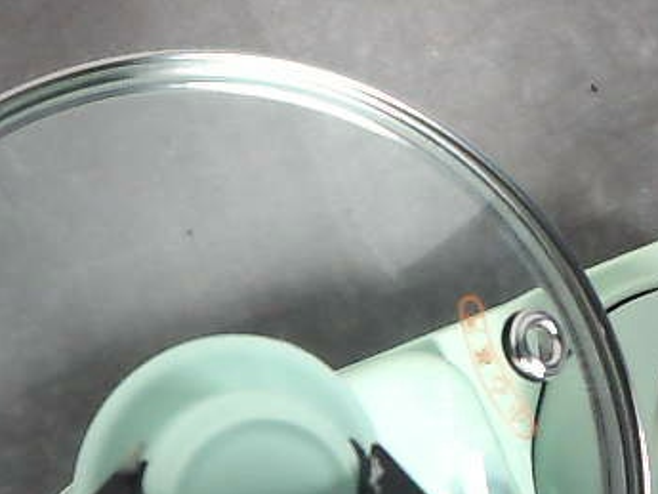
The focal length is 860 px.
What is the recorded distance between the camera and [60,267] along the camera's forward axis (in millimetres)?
378

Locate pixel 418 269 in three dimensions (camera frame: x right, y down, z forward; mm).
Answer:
(42, 11, 411)

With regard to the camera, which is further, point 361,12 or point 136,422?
point 361,12

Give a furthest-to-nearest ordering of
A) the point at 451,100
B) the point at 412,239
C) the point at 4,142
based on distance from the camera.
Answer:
the point at 451,100 → the point at 412,239 → the point at 4,142

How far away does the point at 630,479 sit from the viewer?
0.530 feet

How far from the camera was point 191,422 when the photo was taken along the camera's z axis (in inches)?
4.33

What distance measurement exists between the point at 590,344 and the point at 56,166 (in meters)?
0.29

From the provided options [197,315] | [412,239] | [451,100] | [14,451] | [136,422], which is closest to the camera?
[136,422]

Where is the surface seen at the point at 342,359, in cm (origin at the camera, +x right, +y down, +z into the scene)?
(0.6, 5.1, 39.5)

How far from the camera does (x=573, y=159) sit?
0.45 metres

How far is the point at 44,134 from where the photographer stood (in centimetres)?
16.0

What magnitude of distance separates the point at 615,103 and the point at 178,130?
0.23 m

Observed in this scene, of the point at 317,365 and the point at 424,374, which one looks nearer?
the point at 317,365

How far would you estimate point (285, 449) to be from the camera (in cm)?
10.9

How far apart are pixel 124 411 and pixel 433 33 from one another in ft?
1.19

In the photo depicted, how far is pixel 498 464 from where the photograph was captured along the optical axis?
0.990 feet

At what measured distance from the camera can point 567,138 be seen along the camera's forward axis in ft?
1.49

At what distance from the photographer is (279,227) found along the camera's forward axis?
40.5cm

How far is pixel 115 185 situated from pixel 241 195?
0.06 metres

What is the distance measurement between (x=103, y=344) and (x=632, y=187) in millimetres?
273

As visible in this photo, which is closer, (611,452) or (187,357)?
(187,357)

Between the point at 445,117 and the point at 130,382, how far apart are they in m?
0.34

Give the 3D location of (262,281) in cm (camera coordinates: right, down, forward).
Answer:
(-3.1, 1.6, 39.8)
